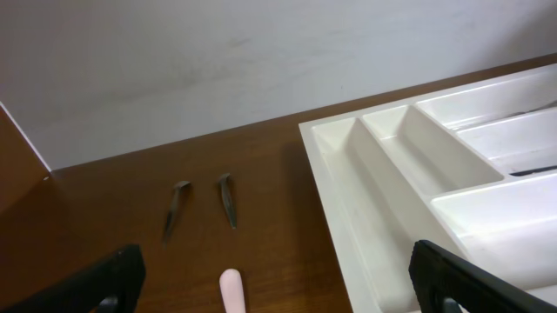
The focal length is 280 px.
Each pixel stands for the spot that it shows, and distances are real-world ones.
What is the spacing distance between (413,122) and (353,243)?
0.263 meters

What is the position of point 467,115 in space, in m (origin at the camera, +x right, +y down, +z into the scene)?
(0.293, -0.065, 0.436)

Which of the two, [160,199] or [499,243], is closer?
[499,243]

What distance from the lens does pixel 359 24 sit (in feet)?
1.780

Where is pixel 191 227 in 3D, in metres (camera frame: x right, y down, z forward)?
(-0.117, 0.094, 0.376)

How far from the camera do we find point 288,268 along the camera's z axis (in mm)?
288

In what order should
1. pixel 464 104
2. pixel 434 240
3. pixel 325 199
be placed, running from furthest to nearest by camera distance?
pixel 464 104
pixel 325 199
pixel 434 240

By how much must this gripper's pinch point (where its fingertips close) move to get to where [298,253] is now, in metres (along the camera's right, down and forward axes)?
(0.022, 0.069, 0.206)

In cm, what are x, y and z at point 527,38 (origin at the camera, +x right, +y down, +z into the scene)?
(50.8, -24.3, 57.3)

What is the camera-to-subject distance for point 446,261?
0.077 m

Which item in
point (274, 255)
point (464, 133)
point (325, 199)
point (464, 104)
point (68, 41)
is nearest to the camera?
point (325, 199)

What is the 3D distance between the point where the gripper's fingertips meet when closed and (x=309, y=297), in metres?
0.189

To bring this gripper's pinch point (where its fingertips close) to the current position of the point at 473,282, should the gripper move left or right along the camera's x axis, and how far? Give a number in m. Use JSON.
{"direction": "right", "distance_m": 0.047}

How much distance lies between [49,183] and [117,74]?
0.939ft

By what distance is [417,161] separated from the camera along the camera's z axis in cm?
38.3

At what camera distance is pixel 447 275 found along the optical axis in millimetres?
75

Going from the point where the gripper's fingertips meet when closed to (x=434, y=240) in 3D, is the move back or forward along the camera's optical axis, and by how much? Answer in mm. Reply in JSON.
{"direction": "forward", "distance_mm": 145}

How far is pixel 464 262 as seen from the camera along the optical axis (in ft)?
0.245

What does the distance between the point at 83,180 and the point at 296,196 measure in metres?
0.468

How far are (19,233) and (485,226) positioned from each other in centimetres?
65.6

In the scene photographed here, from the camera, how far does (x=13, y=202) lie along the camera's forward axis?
0.560 m

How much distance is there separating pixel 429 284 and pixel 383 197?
0.265m

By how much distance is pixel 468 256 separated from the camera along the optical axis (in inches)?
7.64

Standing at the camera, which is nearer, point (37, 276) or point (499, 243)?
point (499, 243)

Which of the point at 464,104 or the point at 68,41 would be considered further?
the point at 68,41

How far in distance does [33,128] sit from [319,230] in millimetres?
659

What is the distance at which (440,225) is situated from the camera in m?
0.222
